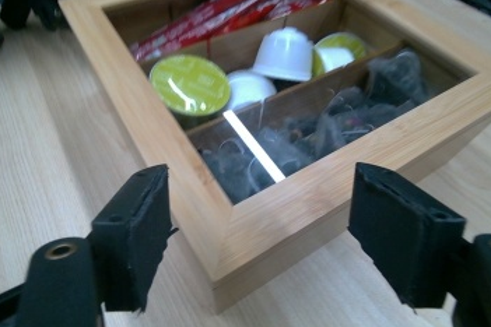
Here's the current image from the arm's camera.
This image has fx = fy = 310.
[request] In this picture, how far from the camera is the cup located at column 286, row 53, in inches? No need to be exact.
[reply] 9 inches
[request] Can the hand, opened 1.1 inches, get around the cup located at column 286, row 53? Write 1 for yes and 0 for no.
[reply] 0
